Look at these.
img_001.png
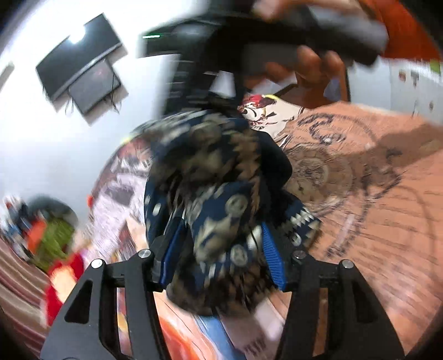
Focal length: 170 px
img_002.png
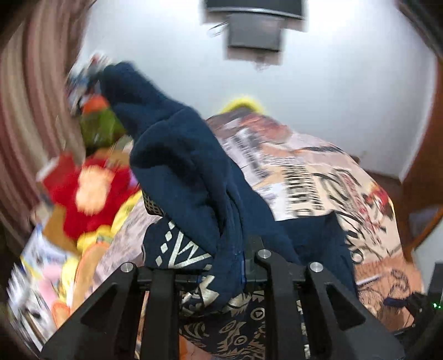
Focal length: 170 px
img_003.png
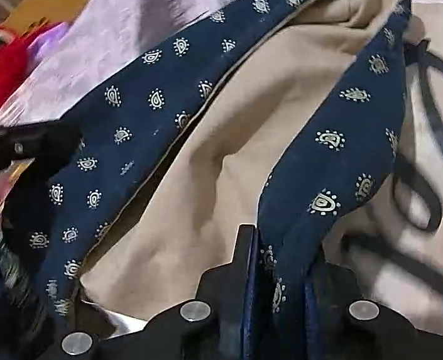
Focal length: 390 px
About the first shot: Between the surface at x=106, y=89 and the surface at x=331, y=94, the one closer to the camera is the surface at x=106, y=89.
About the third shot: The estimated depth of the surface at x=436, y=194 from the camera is 18.3 cm.
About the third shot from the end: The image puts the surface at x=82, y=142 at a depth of 104.1 cm.
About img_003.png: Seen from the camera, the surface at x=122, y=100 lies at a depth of 21.0 cm.
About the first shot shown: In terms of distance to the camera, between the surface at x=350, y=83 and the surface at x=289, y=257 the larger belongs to the surface at x=350, y=83.
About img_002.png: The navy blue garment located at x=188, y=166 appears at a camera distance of 8.8 cm.
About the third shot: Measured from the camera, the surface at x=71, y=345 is 7.2 cm away.
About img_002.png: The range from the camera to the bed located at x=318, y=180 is 39.5 cm.
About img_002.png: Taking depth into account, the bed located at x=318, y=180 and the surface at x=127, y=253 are 46.4 cm apart.
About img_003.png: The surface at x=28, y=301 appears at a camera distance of 29.2 cm.
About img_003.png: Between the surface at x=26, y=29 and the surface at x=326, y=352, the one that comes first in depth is the surface at x=326, y=352.
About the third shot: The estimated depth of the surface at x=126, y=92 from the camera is 21.0 cm.
